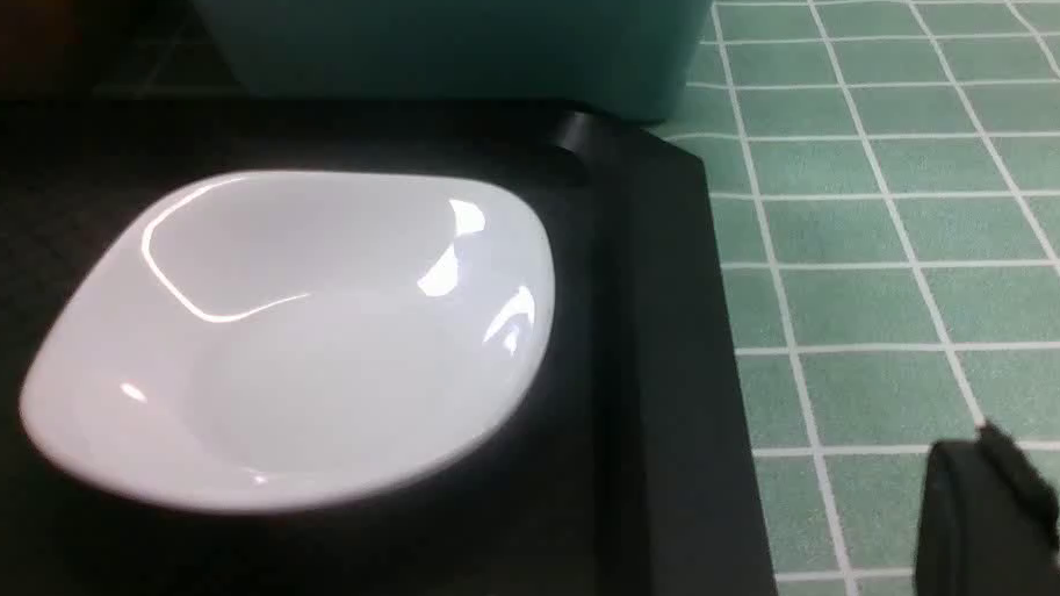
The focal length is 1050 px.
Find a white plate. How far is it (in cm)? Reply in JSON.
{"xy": [294, 346], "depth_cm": 31.1}
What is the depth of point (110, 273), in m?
0.298
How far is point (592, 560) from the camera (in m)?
0.264
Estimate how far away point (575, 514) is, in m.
0.275
